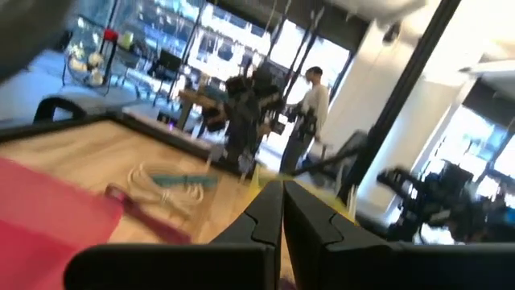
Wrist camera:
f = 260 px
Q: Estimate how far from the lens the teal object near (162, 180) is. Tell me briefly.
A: Maybe 54.2 cm.
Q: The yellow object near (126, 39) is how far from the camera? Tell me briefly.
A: That's 423.3 cm.
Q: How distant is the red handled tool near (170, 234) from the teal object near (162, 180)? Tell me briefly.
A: They're about 17.5 cm apart.
